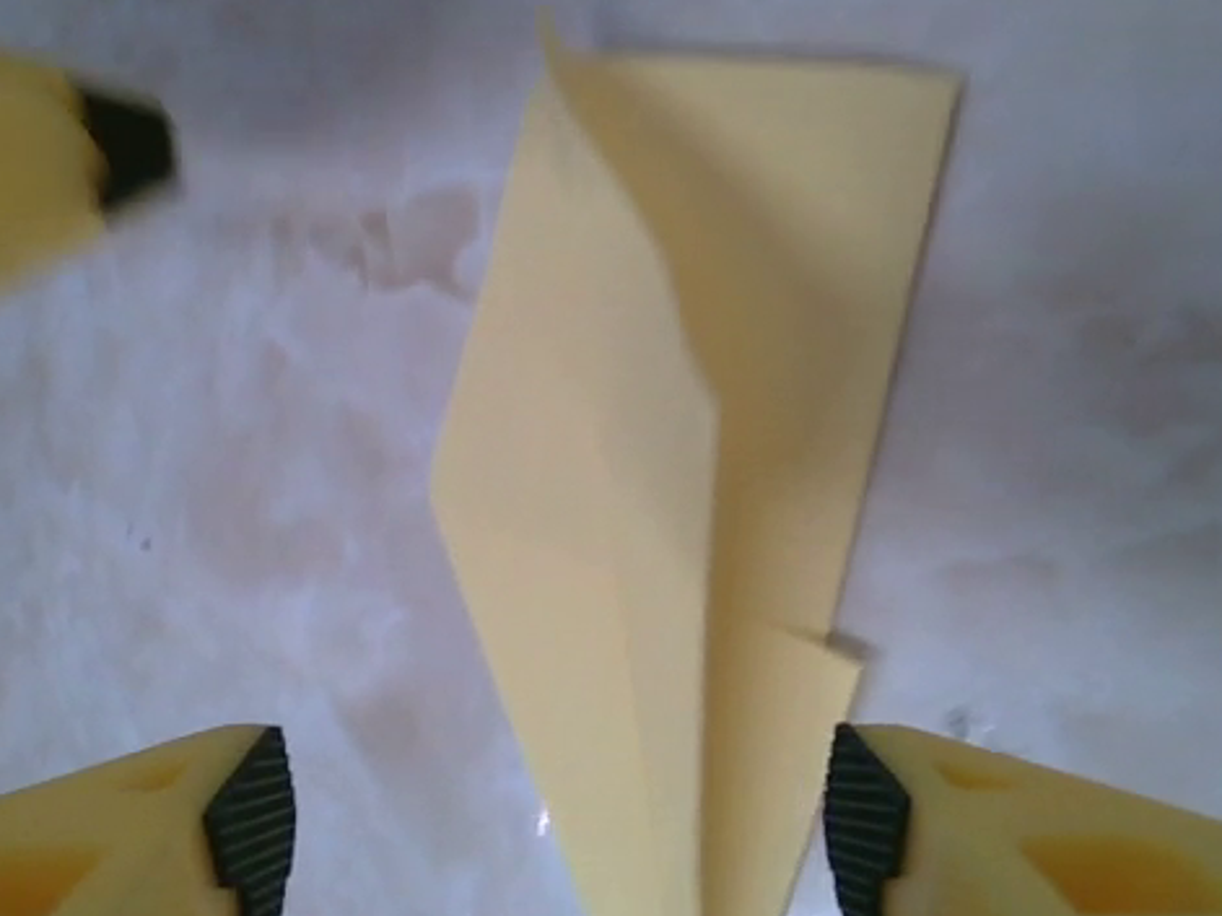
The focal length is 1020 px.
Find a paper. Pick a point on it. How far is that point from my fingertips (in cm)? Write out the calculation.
Where the fingertips would meet: pixel (562, 775), depth ≈ 9.3 cm
Paper: pixel (662, 437), depth ≈ 20.4 cm
Ahead = object depth - fingertip depth = 20.4 - 9.3 = 11.1 cm
Right of the fingertips ≈ 2.1 cm
Down from the fingertips ≈ -2.6 cm
Distance = sqrt(ahead^2 + right^2 + down^2) = sqrt(11.1^2 + 2.1^2 + (-2.6)^2) = 11.6 cm
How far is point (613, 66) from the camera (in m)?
0.223
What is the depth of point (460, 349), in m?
0.238
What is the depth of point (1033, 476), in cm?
16.4
